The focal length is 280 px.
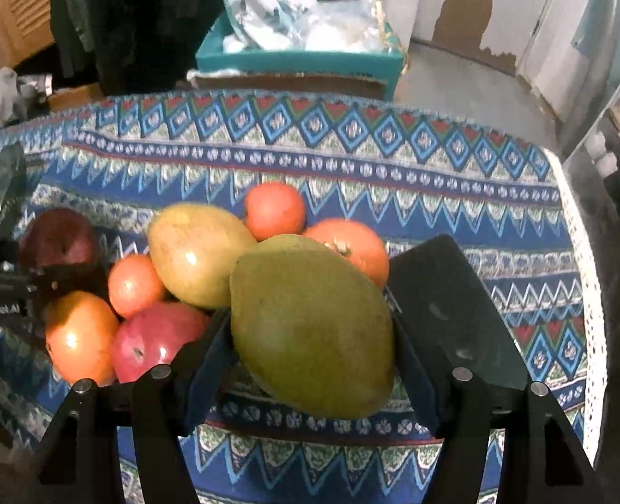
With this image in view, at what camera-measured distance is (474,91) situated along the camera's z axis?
98.2 cm

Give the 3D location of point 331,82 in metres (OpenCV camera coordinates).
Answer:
(0.036, -0.283, 0.418)

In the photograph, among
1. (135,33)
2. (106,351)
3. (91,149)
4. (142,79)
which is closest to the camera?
(106,351)

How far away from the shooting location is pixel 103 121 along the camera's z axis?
0.796 feet

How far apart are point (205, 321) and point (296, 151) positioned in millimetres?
170

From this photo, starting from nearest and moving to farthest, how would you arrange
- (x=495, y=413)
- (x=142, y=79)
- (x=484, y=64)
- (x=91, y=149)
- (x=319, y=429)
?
1. (x=495, y=413)
2. (x=319, y=429)
3. (x=91, y=149)
4. (x=142, y=79)
5. (x=484, y=64)

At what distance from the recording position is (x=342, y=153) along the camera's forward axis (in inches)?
9.78

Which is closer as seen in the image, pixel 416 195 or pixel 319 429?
pixel 319 429

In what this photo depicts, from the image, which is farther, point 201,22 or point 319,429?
point 201,22

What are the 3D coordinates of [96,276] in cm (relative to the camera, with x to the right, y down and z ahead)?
(-16.1, 2.0, 17.1)

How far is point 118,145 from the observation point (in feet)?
0.81

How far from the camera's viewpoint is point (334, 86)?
425 mm

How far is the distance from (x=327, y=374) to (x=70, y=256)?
182mm

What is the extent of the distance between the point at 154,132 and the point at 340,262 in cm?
26.8

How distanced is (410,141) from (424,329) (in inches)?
6.85

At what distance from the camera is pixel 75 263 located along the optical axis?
146mm

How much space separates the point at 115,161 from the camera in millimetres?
238

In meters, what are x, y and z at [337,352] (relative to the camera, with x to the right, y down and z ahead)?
(0.009, 0.032, 0.086)

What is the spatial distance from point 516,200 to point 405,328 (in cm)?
23.2

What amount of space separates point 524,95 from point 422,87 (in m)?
0.72

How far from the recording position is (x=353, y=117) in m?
0.25

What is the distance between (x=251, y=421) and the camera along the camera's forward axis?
15.7 cm

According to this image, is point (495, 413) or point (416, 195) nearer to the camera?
point (495, 413)
